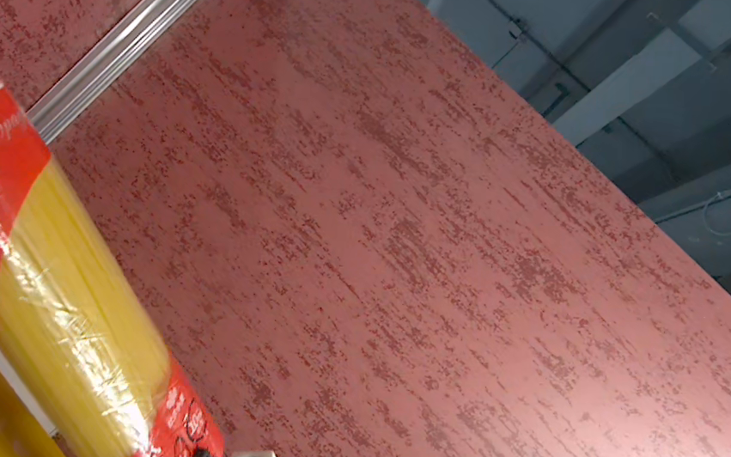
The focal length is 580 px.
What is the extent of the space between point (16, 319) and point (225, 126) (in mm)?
555

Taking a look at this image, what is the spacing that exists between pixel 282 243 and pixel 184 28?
29.5 centimetres

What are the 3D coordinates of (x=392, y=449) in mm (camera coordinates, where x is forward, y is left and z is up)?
(685, -25, -237)

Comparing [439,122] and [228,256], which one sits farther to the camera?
[439,122]

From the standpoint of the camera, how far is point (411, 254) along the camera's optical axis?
0.732 metres

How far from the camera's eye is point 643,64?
2697 mm

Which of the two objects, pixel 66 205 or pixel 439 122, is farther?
pixel 439 122

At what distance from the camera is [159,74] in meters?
0.721

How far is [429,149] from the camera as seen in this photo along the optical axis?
0.761 m

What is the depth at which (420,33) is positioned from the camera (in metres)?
0.788

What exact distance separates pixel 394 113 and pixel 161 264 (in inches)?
13.23

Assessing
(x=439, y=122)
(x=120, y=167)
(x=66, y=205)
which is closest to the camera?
(x=66, y=205)

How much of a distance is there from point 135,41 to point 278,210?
10.86 inches

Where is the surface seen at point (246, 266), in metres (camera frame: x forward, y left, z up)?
(0.694, 0.147, -0.044)

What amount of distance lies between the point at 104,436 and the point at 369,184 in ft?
1.799

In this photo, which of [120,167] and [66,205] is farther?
[120,167]

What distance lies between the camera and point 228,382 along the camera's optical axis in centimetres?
66.3

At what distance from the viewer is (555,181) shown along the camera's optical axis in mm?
778

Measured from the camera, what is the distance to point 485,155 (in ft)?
2.529

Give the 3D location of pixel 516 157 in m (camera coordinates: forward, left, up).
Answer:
(0.776, -0.165, 0.076)

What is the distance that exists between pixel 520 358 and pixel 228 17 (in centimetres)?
52.7

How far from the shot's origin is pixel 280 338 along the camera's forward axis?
68.5 centimetres

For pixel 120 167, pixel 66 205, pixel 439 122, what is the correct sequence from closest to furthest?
pixel 66 205 < pixel 120 167 < pixel 439 122
